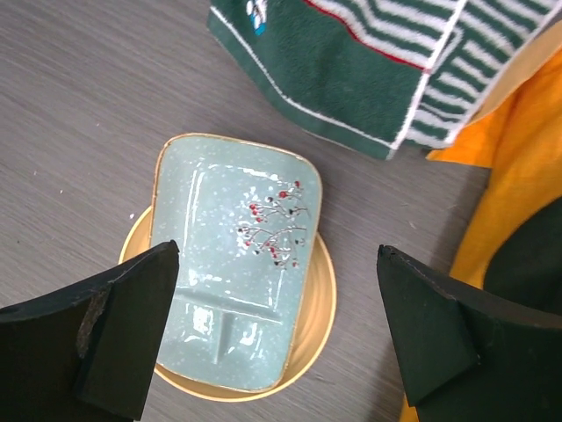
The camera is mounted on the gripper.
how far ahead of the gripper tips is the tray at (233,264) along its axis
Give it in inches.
2.9 inches

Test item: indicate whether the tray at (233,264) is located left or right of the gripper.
Left

